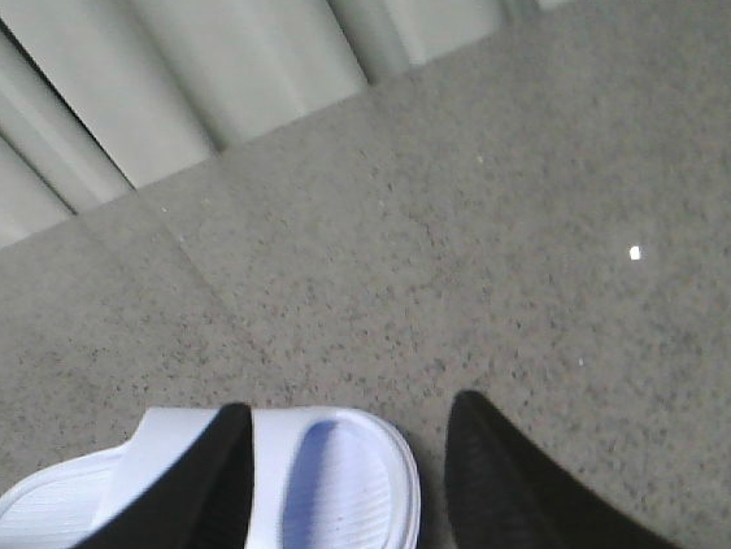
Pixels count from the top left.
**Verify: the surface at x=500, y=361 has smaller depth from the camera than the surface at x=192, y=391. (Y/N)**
Y

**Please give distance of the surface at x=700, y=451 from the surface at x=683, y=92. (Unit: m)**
It's about 0.243 m.

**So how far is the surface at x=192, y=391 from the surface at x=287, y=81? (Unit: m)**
roughly 0.340 m

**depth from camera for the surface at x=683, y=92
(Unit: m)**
Looks like 0.391 m.

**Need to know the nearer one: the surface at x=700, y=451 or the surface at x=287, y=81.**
Closer: the surface at x=700, y=451

